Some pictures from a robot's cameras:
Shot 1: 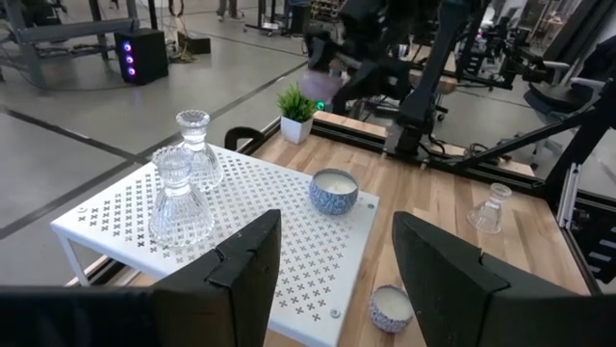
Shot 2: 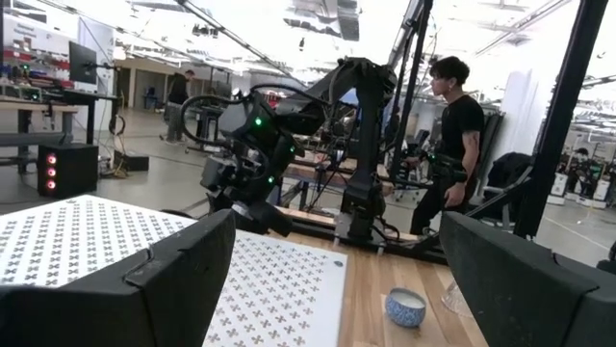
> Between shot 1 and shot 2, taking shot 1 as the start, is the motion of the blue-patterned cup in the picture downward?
yes
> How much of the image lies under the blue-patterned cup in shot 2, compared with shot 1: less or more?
less
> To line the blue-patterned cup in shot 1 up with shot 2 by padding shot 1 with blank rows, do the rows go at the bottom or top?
top
